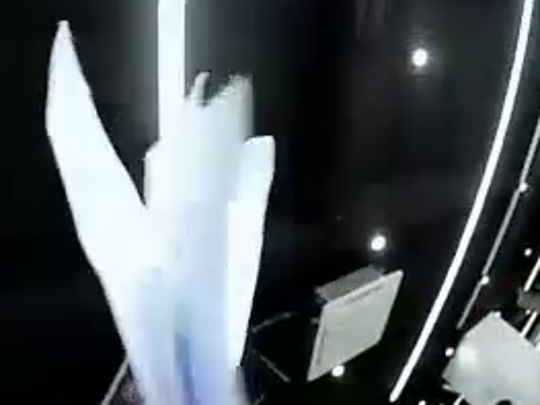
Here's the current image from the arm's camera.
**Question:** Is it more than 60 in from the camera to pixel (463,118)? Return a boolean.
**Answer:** true

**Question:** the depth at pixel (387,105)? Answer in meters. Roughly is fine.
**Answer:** roughly 3.06 m

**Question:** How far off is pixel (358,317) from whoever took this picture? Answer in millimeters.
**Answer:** roughly 3467 mm

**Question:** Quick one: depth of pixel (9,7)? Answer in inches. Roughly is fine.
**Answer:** roughly 62 in

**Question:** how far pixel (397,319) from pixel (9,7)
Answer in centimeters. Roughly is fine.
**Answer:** roughly 443 cm

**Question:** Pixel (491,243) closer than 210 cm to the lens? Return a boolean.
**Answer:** false

